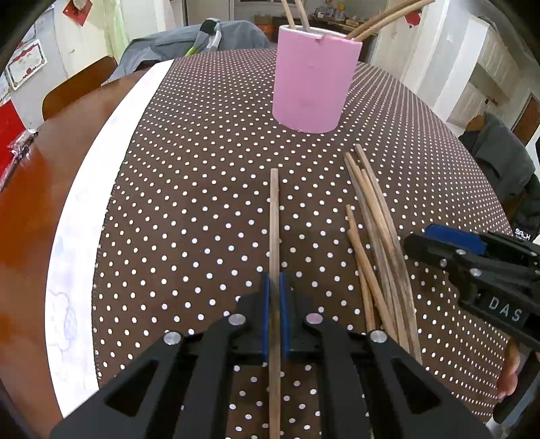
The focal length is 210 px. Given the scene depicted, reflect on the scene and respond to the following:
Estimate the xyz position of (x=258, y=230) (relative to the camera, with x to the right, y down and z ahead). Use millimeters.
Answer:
(-9, 3, 138)

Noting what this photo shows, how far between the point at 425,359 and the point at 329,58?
240 mm

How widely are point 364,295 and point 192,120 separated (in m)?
0.232

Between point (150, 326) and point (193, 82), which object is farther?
point (193, 82)

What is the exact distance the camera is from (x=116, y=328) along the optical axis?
3.77 inches

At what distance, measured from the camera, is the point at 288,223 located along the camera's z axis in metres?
0.142

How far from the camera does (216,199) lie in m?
0.149

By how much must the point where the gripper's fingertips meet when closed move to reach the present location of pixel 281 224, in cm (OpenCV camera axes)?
(0.7, -3.6, 1.1)

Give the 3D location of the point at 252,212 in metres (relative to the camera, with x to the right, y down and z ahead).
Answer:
(-0.013, -0.009, 0.144)

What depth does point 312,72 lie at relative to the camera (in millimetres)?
137

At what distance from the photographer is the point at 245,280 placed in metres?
0.121

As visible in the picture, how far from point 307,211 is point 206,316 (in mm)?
98

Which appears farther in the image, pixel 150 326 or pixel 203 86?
pixel 203 86

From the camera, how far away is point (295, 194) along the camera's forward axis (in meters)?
0.154

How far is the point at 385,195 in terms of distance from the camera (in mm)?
164

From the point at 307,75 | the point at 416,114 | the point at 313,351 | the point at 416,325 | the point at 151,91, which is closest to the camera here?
the point at 313,351

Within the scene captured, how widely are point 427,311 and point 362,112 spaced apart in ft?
0.809

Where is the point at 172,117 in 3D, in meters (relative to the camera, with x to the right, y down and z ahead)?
(-0.117, -0.128, 0.201)

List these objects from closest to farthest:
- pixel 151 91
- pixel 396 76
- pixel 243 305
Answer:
pixel 243 305, pixel 151 91, pixel 396 76

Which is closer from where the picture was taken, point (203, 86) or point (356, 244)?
point (356, 244)

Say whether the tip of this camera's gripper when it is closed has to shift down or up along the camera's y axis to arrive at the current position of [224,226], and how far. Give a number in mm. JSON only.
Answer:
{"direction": "up", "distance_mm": 35}

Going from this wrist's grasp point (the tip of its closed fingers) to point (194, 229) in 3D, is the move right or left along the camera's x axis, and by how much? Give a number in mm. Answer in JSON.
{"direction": "left", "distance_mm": 53}

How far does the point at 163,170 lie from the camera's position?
15.9 centimetres

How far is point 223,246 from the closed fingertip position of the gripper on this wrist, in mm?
37

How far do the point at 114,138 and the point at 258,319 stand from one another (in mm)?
256

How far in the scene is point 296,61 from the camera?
134mm

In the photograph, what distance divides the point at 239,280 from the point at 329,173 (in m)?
0.113
